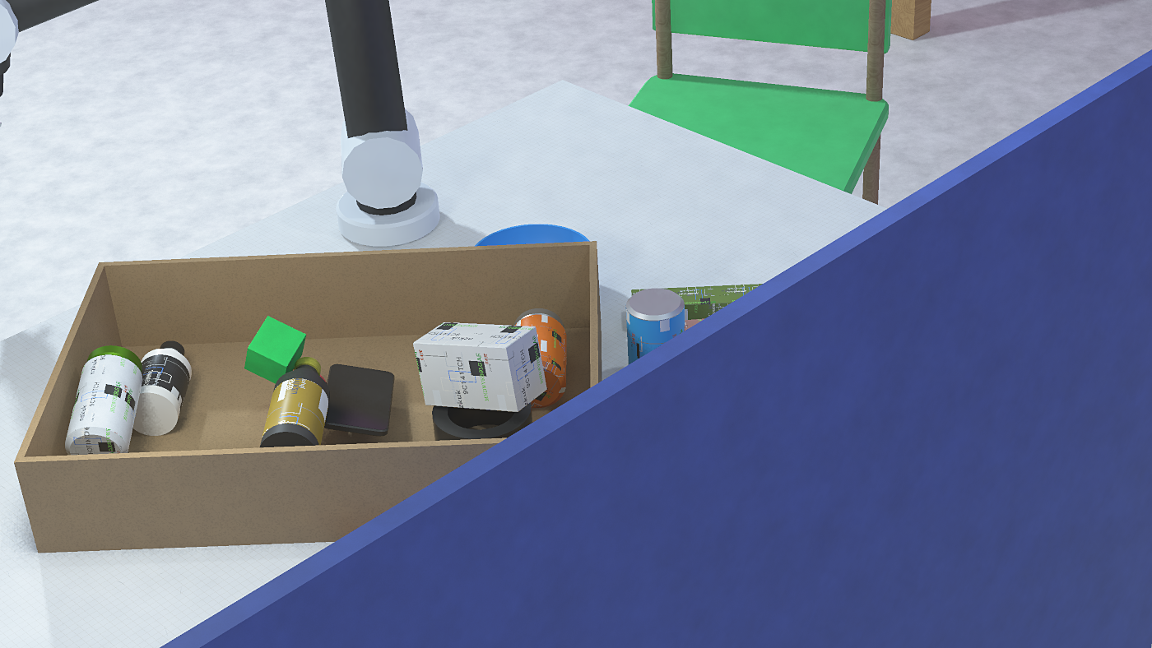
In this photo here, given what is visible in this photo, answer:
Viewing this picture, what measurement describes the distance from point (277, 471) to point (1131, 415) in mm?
988

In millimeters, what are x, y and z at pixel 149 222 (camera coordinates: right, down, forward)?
(-902, -215, 3961)

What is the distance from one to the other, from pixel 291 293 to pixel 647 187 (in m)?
0.568

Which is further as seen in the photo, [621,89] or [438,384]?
[621,89]

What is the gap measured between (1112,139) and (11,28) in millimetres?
1288

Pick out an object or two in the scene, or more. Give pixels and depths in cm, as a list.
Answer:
- block [274,349]: 205.6 cm
- phone [360,400]: 211.2 cm

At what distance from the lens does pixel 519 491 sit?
1.420 meters

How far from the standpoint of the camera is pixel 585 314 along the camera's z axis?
2284 millimetres

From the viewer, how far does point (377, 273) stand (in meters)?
2.253

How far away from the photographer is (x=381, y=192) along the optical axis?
2.455 metres

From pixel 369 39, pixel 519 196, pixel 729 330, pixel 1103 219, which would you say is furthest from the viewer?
pixel 519 196

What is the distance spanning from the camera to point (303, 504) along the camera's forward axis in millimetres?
1948

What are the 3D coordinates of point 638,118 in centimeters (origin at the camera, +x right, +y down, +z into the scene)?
(9.3, -30.5, 277.4)

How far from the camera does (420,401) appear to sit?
85.77 inches

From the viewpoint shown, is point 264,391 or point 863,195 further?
point 863,195

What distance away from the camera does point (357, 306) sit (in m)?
2.278

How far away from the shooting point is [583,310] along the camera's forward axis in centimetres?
228.0

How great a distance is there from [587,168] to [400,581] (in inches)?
53.49
